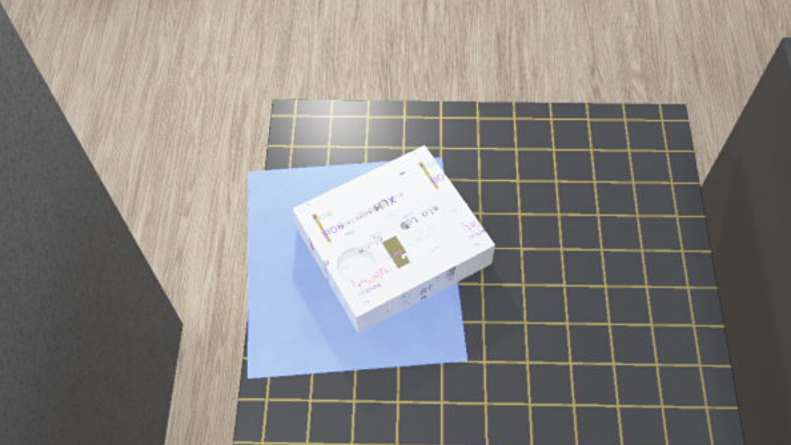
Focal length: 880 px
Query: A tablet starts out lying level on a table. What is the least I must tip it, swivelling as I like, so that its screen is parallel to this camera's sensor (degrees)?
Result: 30
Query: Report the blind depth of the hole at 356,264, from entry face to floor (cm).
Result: 0.6
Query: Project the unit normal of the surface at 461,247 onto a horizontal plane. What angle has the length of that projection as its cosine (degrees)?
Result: 90
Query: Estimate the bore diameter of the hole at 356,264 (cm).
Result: 5.0
